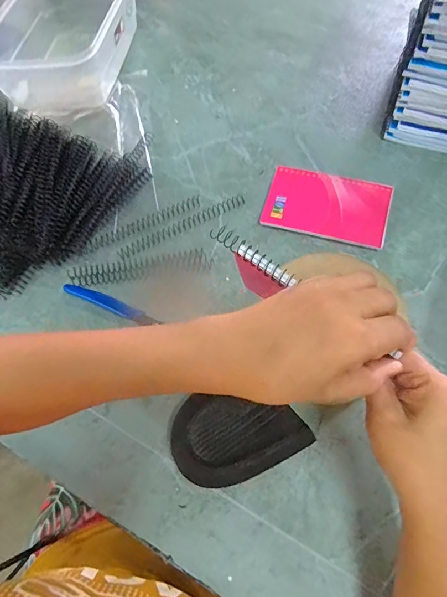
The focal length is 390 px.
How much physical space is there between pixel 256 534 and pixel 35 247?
1.145ft

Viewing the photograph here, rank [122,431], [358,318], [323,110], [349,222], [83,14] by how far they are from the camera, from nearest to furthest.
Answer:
1. [358,318]
2. [122,431]
3. [349,222]
4. [323,110]
5. [83,14]

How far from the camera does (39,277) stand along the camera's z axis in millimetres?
436

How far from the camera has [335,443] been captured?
341mm

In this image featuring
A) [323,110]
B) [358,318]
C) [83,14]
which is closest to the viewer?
[358,318]

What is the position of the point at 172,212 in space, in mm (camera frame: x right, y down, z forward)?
(-59, -99, 455)

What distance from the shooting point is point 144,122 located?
0.519 meters

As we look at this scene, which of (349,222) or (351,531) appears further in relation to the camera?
(349,222)

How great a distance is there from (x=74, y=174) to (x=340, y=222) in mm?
307

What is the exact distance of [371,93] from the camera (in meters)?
0.514

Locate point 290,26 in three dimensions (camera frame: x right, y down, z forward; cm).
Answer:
(9.7, -39.7, 57.3)

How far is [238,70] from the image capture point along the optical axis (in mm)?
550

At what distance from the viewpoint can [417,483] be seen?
0.242 m

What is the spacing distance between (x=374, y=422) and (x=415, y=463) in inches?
1.26

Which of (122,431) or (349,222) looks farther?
(349,222)

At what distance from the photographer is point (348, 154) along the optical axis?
478mm

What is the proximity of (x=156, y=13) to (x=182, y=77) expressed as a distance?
15.9 centimetres

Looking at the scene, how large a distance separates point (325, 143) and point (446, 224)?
0.172 metres

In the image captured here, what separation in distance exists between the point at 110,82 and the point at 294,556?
0.575 metres

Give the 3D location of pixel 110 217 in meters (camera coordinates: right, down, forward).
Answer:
(-0.130, -0.093, 0.452)

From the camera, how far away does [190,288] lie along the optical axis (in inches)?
16.39

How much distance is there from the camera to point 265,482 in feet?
1.118

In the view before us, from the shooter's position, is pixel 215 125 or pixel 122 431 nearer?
pixel 122 431
